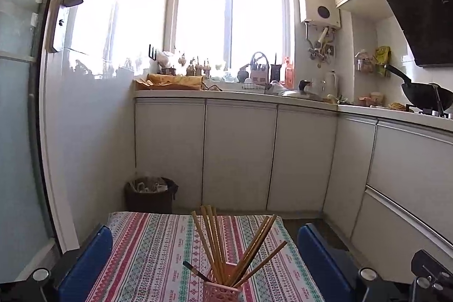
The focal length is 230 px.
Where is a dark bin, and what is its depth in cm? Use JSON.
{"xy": [158, 202], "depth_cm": 105.3}
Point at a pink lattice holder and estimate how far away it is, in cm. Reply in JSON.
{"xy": [220, 299], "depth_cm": 36.7}
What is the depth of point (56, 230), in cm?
37.7
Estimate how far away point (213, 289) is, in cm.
36.3
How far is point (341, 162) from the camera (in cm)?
113.8
